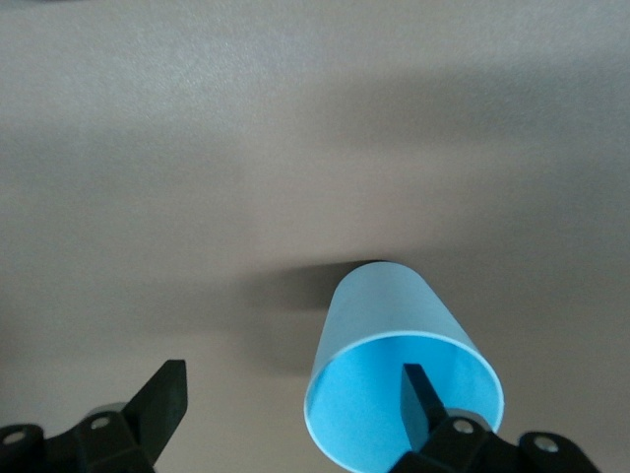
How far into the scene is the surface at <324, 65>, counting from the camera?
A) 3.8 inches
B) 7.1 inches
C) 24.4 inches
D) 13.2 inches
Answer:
B) 7.1 inches
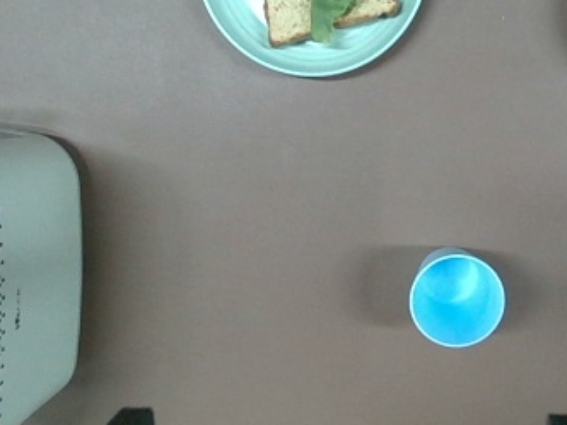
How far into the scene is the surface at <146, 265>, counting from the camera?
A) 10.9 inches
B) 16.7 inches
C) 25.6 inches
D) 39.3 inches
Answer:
C) 25.6 inches
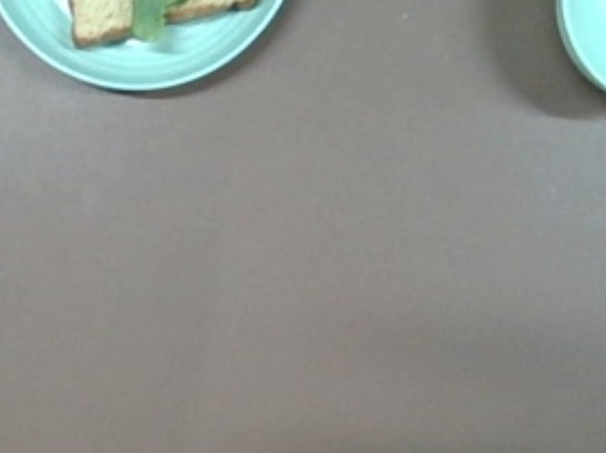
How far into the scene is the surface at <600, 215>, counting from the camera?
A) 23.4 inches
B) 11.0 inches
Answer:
A) 23.4 inches
